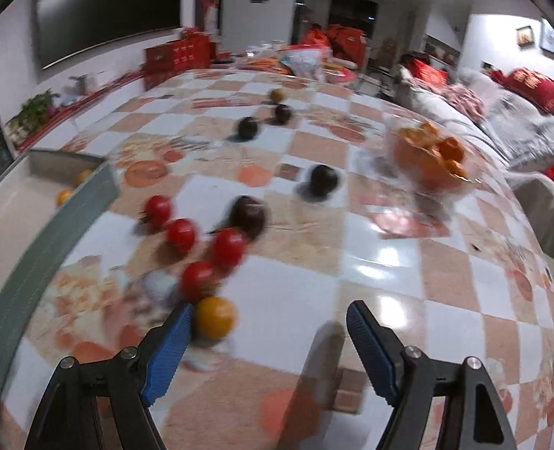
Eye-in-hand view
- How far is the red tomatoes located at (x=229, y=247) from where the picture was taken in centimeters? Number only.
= 12.6
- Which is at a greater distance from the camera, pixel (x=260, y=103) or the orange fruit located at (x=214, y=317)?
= pixel (x=260, y=103)
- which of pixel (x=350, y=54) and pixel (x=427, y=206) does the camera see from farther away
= pixel (x=350, y=54)
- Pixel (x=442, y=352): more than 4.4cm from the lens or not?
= Yep.
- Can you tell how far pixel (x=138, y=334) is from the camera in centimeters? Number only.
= 10.2
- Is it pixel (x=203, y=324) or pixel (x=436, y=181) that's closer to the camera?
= pixel (x=203, y=324)
